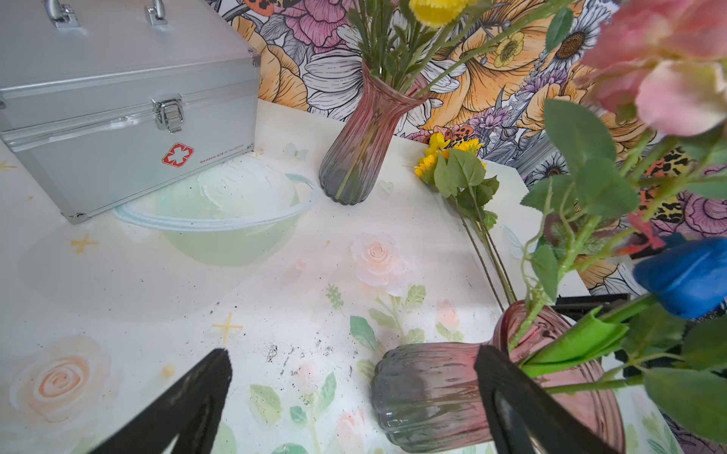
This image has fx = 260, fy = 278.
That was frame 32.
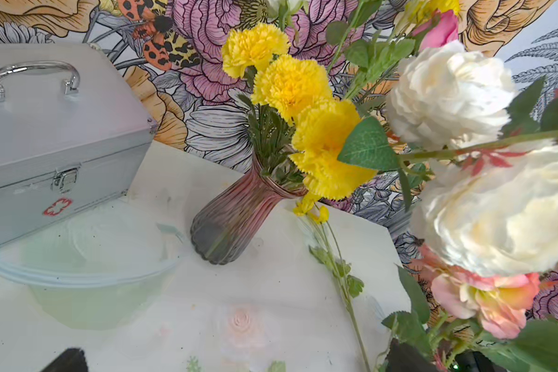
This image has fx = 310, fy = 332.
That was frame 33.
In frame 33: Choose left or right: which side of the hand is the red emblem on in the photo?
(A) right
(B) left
(B) left
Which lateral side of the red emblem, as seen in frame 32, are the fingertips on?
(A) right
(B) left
(A) right
